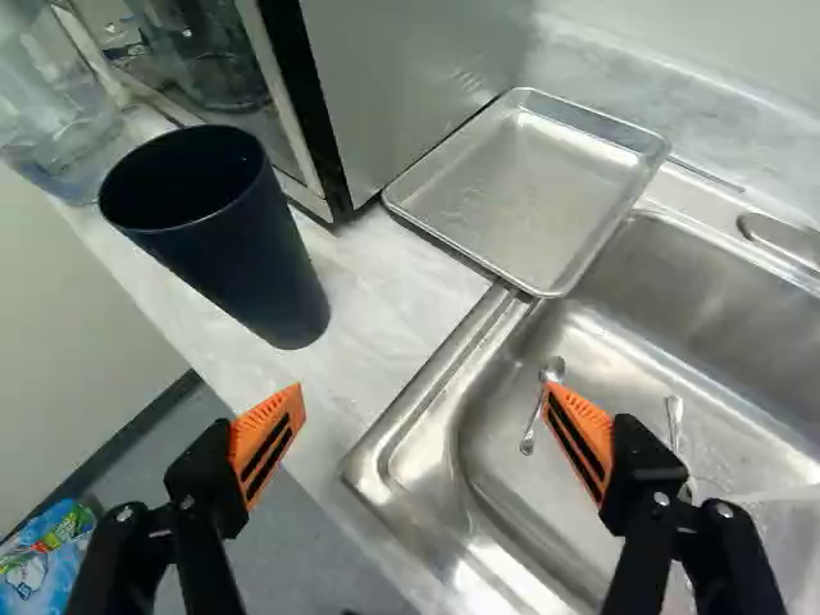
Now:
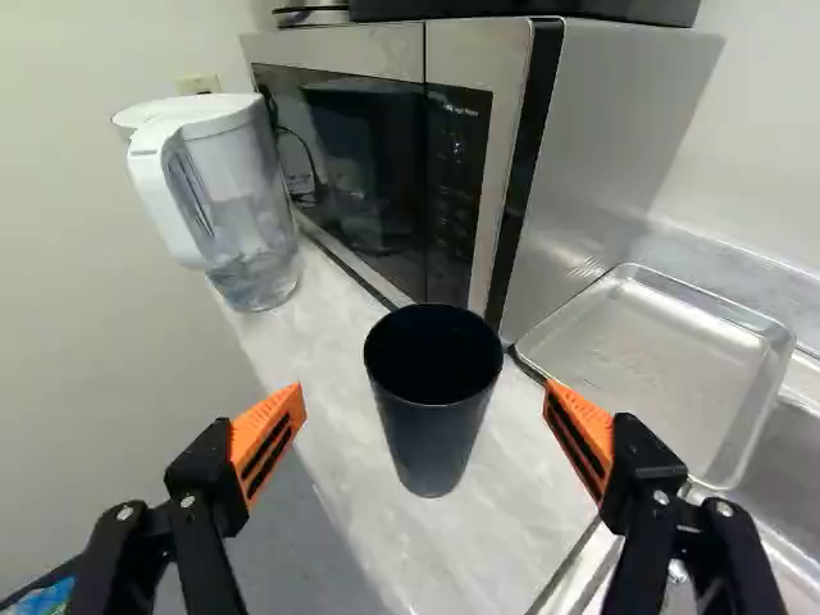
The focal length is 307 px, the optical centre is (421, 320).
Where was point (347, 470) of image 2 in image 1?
[216, 341]
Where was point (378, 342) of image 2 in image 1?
[137, 184]
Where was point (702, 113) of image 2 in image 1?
out of view
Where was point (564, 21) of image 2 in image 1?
out of view
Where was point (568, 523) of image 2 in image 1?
[423, 346]
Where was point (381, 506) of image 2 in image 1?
[251, 364]
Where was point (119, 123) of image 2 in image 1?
out of view
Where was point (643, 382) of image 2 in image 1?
[513, 214]
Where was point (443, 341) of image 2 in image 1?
[238, 179]
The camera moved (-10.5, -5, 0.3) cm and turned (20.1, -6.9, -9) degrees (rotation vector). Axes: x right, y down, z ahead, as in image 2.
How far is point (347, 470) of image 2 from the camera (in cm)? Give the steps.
Match in image 1: (216, 341)
Lens distortion: small
Corrected for the turn = (216, 341) rotated by (-20.1, 6.9, 9) degrees = (245, 419)
Shift in x = 245 − 347 = -102 px
Pixels from centre = 245 − 421 = -176 px
Depth = (focal length × move right − pixels from centre × move ahead) ÷ shift = (307 × (-10.5) − (-176) × 0.3) ÷ (-102) = (-3223.5 − (-52.8)) ÷ (-102) = -3170.7 ÷ (-102) = 31.1 cm
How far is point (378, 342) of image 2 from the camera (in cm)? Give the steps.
Match in image 1: (137, 184)
Lens distortion: small
Corrected for the turn = (137, 184) rotated by (-20.1, 6.9, 9) degrees = (234, 274)
Shift in x = 234 − 378 = -144 px
Pixels from centre = 234 − 421 = -187 px
Depth = (focal length × move right − pixels from centre × move ahead) ÷ shift = (307 × (-10.5) − (-187) × 0.3) ÷ (-144) = (-3223.5 − (-56.1)) ÷ (-144) = -3167.4 ÷ (-144) = 22.0 cm
